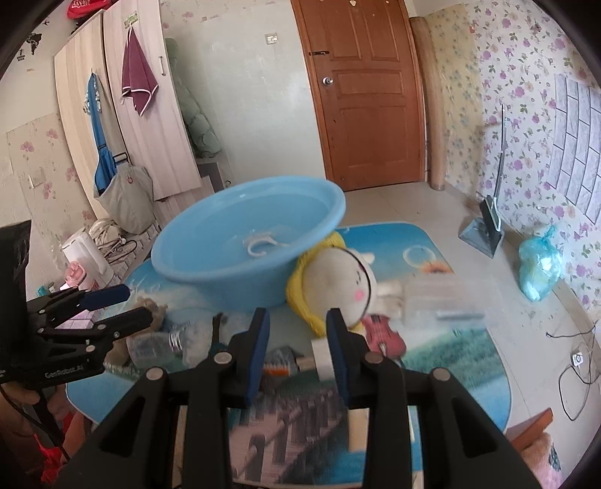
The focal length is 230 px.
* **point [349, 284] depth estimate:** 19 cm
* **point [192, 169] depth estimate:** 85 cm
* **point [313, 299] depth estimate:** 19 cm
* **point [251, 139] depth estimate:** 144 cm
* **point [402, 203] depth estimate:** 147 cm
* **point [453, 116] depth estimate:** 112 cm
